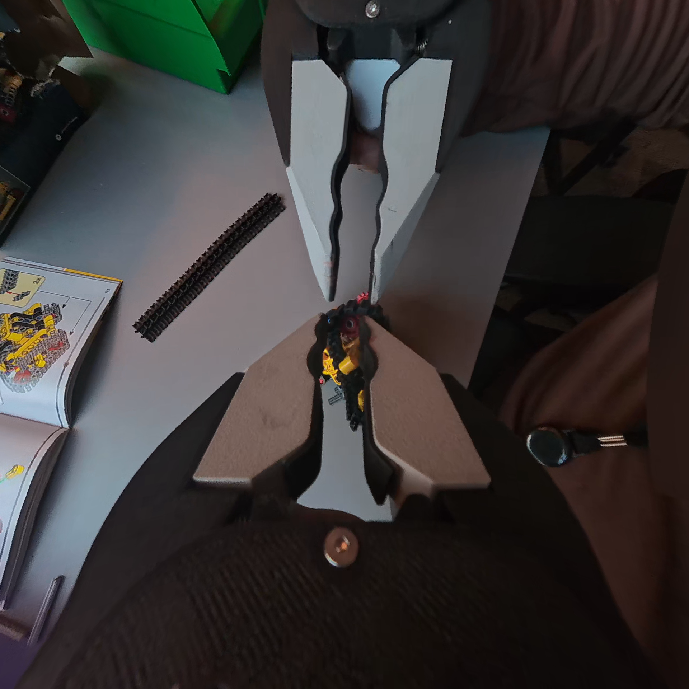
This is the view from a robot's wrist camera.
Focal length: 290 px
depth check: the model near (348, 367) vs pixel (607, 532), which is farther pixel (607, 532)
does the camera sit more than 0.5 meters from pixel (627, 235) no
